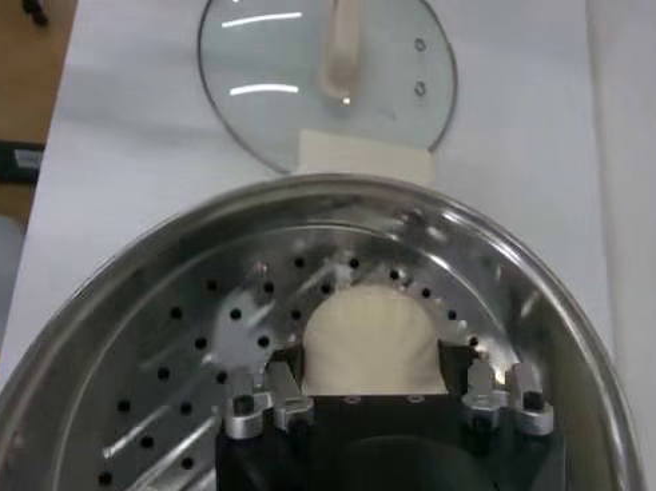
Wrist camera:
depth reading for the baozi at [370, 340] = 9.0 inches
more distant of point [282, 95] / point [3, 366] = Point [282, 95]
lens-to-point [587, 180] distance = 19.9 inches
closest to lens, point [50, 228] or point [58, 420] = Point [58, 420]
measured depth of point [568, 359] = 9.1 inches
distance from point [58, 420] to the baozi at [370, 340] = 6.2 inches
